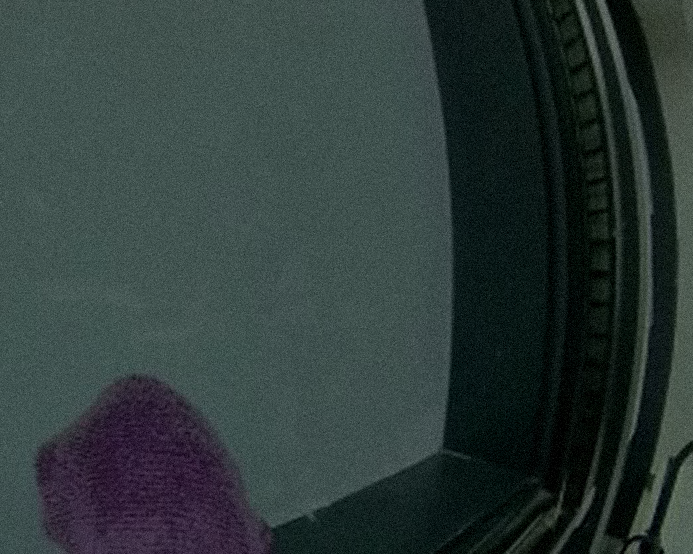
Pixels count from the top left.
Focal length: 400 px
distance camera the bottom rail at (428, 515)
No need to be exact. 7 inches.
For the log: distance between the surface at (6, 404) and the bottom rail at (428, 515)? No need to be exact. 7 inches.
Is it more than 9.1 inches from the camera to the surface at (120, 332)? Nope.
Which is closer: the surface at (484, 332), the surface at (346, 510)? The surface at (346, 510).
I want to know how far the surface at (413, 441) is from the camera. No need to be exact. 9 inches.
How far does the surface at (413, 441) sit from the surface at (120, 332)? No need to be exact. 7 inches.
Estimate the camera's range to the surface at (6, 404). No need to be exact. 3 inches.
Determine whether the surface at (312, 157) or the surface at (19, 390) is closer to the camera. The surface at (19, 390).
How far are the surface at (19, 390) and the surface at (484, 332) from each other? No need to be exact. 9 inches.
